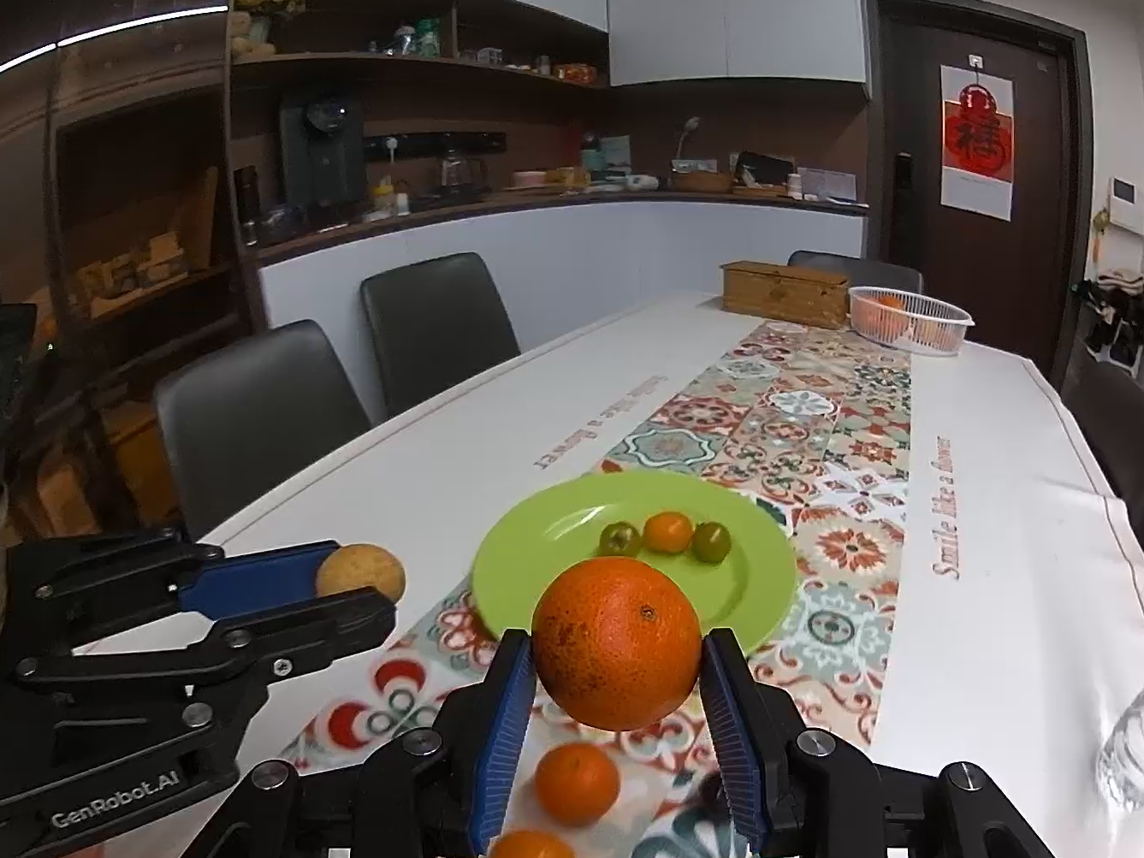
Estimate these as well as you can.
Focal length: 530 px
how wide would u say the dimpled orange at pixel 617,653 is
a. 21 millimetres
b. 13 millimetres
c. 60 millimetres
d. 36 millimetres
d

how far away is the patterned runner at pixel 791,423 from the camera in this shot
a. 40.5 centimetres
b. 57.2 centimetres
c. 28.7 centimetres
b

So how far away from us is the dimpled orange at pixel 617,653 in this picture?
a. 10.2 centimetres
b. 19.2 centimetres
a

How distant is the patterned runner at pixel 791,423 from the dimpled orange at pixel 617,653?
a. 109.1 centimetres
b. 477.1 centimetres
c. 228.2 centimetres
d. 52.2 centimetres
d

